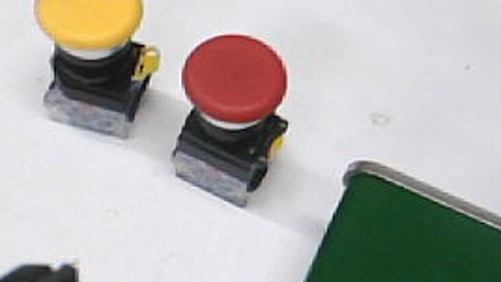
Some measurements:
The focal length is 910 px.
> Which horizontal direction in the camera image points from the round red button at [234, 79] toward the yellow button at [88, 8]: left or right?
left
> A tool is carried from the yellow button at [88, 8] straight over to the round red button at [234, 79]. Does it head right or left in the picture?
right
